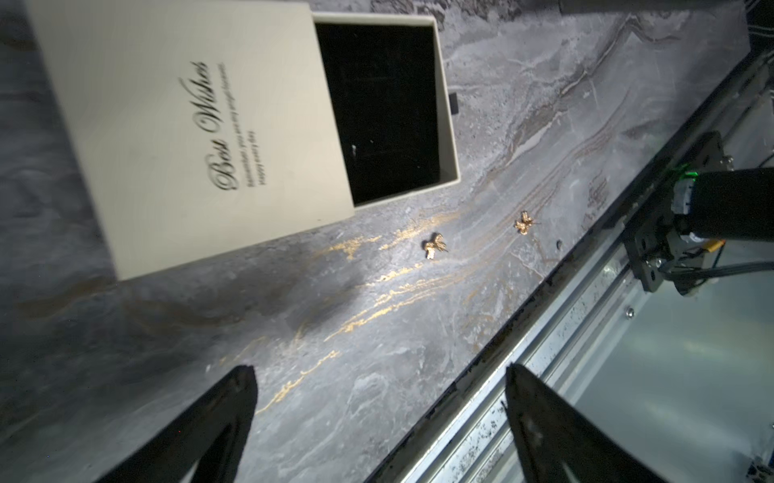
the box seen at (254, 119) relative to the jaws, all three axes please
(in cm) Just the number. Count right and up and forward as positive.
[-4.7, 7.7, 4.4]
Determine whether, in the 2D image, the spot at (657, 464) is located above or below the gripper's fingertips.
below
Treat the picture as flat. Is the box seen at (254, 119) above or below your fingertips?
above
